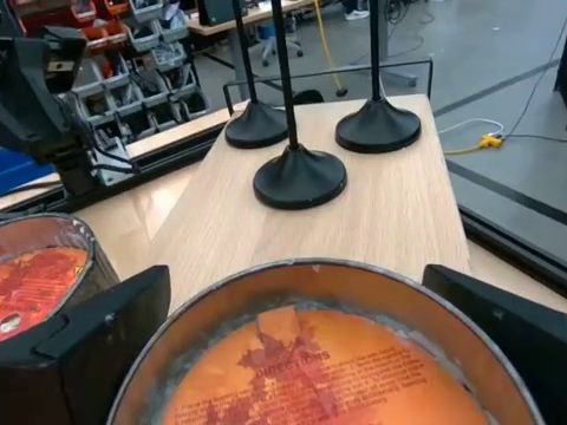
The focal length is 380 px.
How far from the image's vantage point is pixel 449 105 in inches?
101.24

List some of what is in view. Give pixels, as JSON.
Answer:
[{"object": "orange-red glass jar", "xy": [314, 355]}]

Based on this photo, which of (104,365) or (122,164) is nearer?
(104,365)

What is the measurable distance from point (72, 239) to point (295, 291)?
0.094 meters

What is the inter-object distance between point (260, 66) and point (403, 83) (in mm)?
1419

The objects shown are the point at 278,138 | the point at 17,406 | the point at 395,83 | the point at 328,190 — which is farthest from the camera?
the point at 395,83

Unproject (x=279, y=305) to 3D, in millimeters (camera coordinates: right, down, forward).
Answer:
(-1, 23, 95)

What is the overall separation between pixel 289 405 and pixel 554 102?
2.891 meters

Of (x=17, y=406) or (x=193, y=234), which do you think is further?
(x=193, y=234)

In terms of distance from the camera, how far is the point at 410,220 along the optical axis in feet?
0.818

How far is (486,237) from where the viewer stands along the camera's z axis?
0.396 m

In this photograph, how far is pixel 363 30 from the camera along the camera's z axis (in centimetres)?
398.7

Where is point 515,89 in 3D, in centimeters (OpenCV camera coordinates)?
(150.7, -80.4, 259.2)

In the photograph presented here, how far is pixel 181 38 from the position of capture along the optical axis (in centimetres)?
203.5

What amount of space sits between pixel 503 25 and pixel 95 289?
447.9 cm

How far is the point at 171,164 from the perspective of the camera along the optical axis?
65.0 centimetres

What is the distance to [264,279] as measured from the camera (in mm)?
93

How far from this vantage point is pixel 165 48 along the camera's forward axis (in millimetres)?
2036
